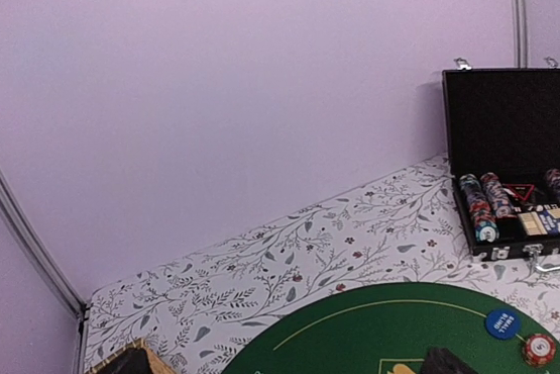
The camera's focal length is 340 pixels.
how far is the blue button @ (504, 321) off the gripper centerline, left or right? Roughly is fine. Right by 0.28 m.
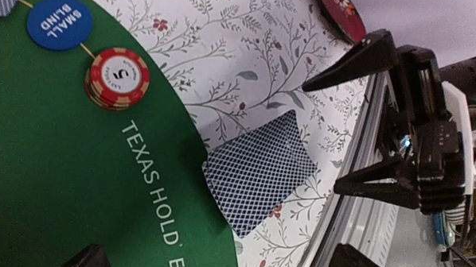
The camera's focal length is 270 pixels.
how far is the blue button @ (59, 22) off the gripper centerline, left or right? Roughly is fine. Left by 0.11 m.
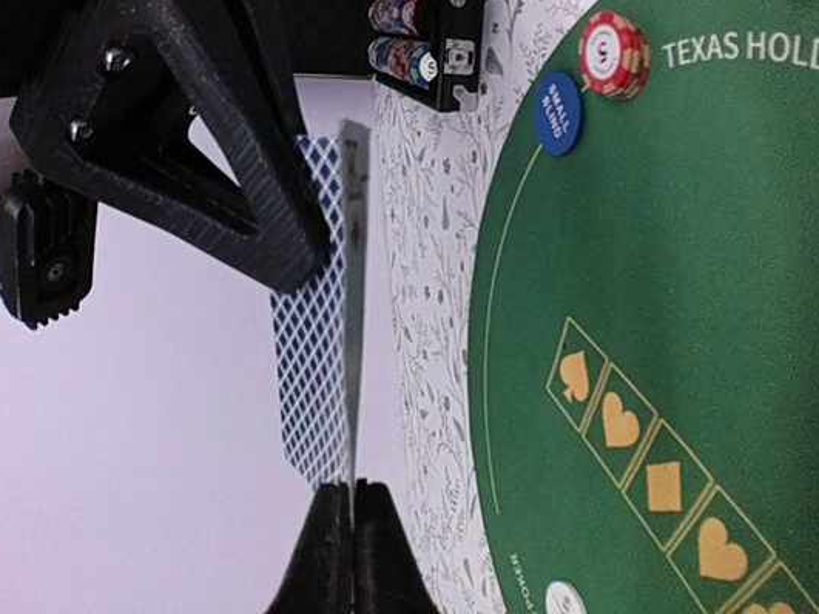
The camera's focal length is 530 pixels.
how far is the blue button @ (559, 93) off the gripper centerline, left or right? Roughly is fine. Right by 0.12 m.
